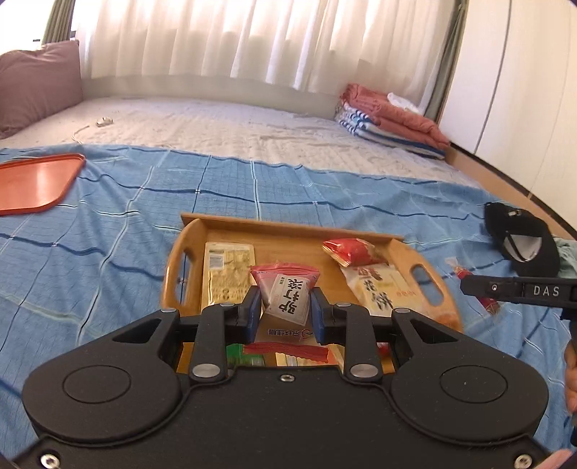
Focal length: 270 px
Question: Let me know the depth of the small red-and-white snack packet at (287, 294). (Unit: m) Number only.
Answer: 0.144

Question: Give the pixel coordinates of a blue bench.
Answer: blue bench not visible

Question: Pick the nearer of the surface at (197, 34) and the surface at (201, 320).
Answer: surface at (201, 320)

